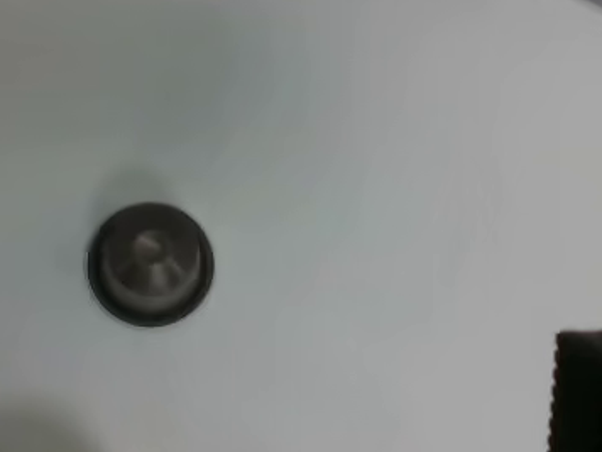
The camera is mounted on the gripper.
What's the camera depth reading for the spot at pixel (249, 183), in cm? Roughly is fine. Around 29 centimeters.
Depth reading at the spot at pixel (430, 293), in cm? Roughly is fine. Estimated at 30 centimeters.
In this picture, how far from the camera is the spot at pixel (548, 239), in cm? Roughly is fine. Somewhere near 31 centimeters.
